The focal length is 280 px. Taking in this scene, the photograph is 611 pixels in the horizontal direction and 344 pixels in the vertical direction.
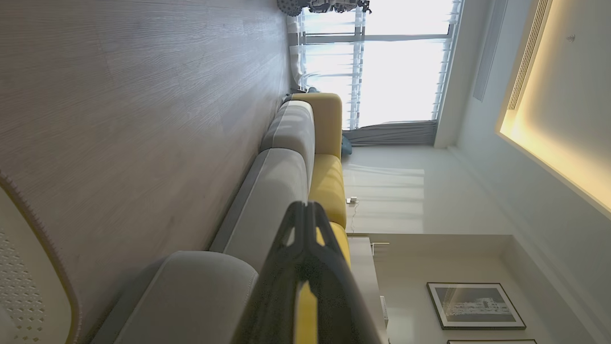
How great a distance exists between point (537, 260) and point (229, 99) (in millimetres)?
2766

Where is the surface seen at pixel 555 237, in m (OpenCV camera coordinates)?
(2.263, 0.596, 2.395)

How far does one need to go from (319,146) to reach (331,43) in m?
1.51

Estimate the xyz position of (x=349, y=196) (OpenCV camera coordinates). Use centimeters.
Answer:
(46.3, 25.8, 297.5)

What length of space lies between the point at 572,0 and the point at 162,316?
3879mm

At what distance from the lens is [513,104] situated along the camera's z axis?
10.232ft

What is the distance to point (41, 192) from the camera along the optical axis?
1.561 ft

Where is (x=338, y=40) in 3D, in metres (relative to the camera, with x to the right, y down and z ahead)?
(0.427, -1.719, 3.655)

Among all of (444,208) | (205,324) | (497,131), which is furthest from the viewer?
(497,131)

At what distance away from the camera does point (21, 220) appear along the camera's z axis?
12.40 inches

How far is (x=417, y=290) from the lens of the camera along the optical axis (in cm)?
231.9

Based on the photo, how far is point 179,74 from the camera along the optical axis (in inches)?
37.42

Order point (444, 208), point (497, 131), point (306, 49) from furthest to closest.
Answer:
1. point (306, 49)
2. point (497, 131)
3. point (444, 208)

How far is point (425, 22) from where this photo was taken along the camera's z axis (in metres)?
3.53

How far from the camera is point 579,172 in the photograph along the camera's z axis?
234.4 cm

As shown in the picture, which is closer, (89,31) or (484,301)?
(89,31)

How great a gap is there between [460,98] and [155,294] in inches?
172.90

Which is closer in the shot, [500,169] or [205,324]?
[205,324]

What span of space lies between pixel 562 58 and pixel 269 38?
282.4cm

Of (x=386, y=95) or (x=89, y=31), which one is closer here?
(x=89, y=31)

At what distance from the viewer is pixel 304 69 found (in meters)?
3.80

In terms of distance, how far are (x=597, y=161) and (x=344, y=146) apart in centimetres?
257.1

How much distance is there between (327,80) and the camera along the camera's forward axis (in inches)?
153.76
